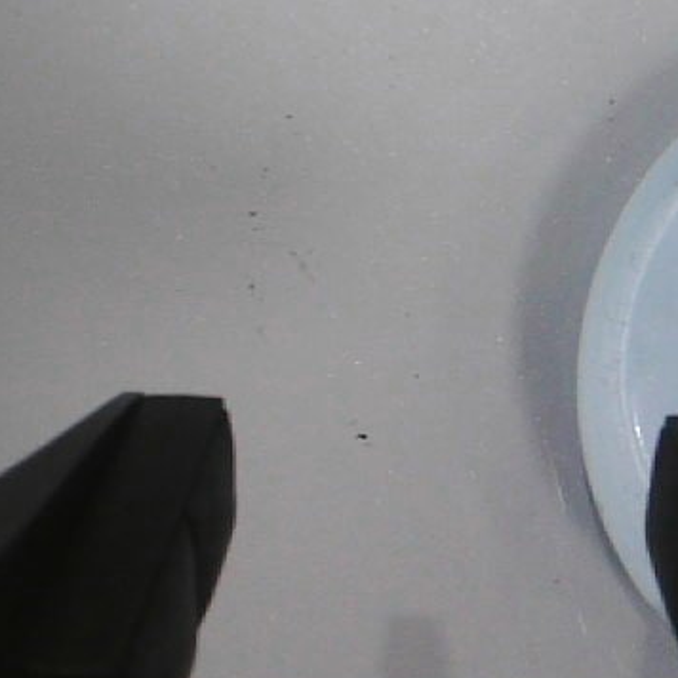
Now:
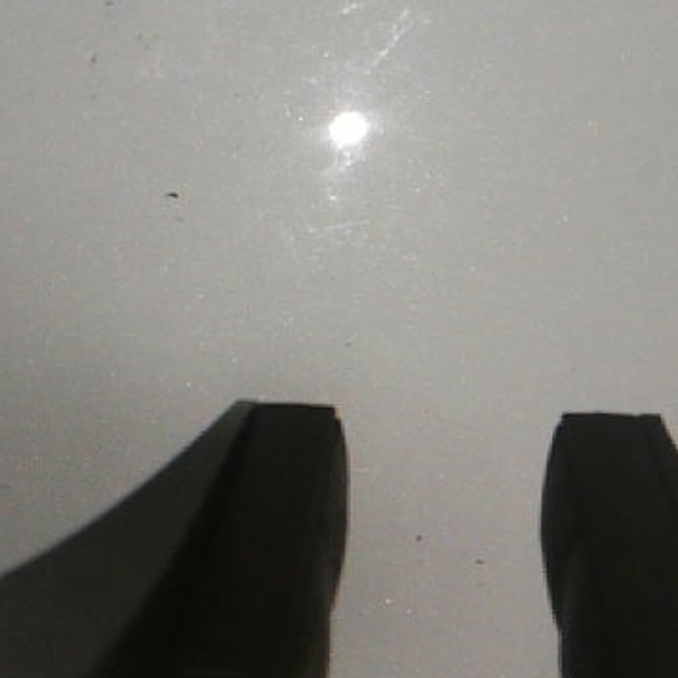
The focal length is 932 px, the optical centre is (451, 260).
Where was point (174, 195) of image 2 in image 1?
[367, 436]
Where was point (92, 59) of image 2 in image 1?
[251, 286]
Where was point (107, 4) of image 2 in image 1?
[251, 214]
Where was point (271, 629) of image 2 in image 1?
on the gripper
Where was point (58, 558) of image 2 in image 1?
on the gripper
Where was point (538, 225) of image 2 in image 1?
out of view
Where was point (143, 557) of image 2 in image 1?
on the gripper
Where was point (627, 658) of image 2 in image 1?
on the gripper
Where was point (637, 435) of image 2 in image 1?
on the gripper
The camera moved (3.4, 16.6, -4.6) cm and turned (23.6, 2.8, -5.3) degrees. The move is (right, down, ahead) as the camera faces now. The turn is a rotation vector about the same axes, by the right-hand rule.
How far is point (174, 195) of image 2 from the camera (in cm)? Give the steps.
Same point in image 1: (367, 436)
Lens distortion: small
Corrected for the turn = (367, 436) rotated by (-23.6, -2.8, 5.3) degrees = (261, 884)
Disparity in y = 884 − 195 = 689 px
Pixels from centre = 884 − 260 = 624 px
Depth = (focal length × move down − pixels from centre × move ahead) / disparity = (932 × 16.6 − 624 × (-4.6)) / 689 = (15471.2 − (-2870.4)) / 689 = 18341.6 / 689 = 26.6 cm
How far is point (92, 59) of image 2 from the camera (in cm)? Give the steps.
Same point in image 1: (251, 286)
Lens distortion: small
Corrected for the turn = (251, 286) rotated by (-23.6, -2.8, 5.3) degrees = (158, 677)
Disparity in y = 677 − 59 = 618 px
Pixels from centre = 677 − 260 = 417 px
Depth = (focal length × move down − pixels from centre × move ahead) / disparity = (932 × 16.6 − 417 × (-4.6)) / 618 = (15471.2 − (-1918.2)) / 618 = 17389.4 / 618 = 28.1 cm
